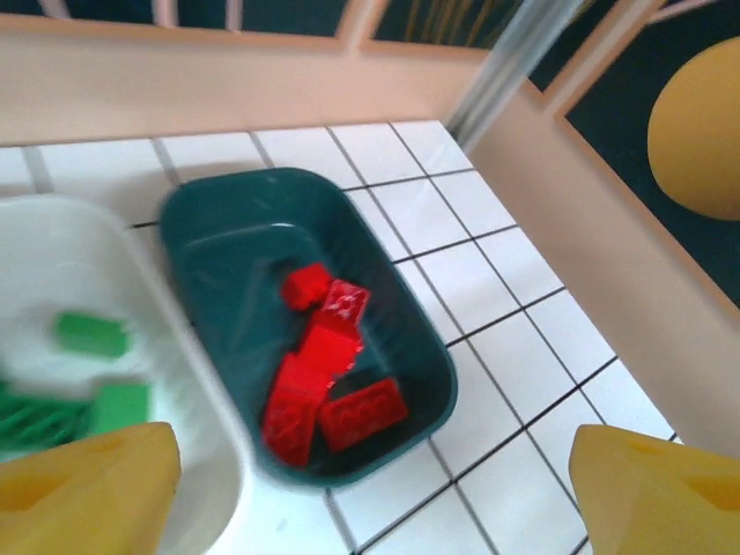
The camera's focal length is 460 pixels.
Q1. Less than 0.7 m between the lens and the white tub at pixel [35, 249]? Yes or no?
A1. Yes

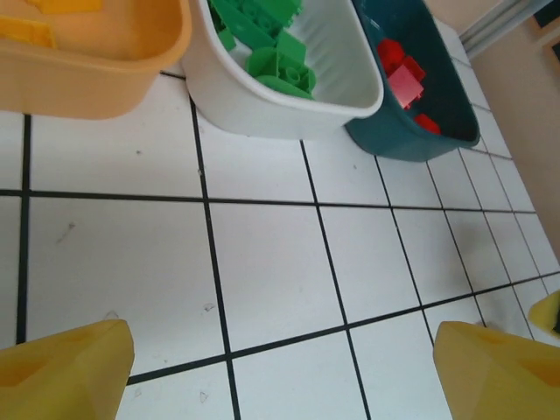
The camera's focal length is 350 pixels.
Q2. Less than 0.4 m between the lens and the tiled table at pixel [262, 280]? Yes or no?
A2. Yes

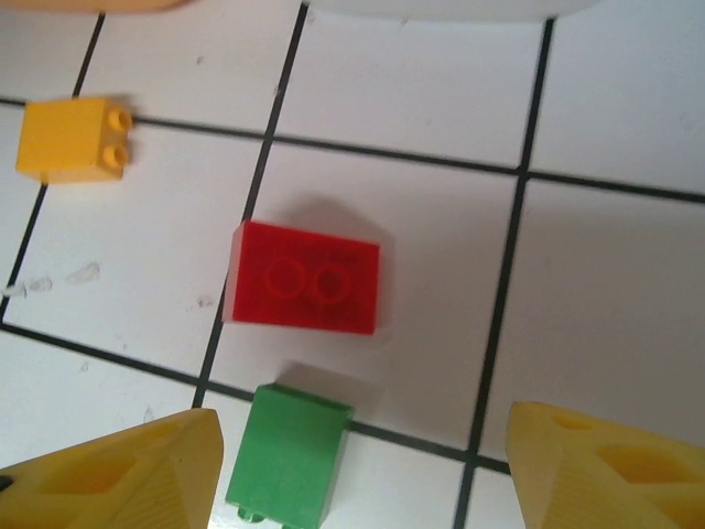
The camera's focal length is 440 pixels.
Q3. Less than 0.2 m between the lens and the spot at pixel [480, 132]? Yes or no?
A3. Yes

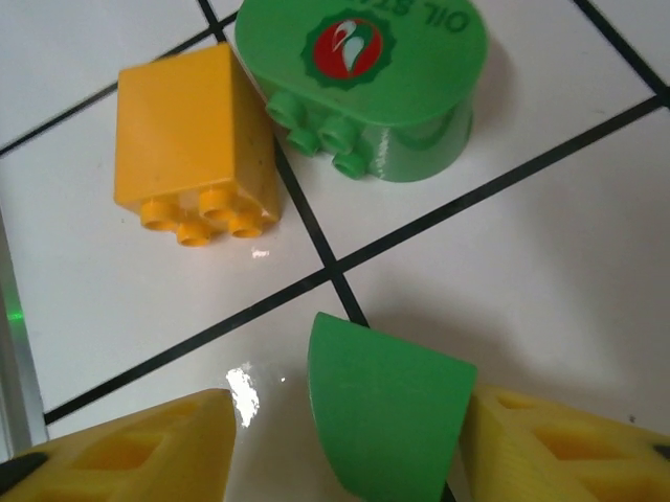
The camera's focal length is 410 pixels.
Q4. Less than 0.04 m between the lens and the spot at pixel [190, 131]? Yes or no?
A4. No

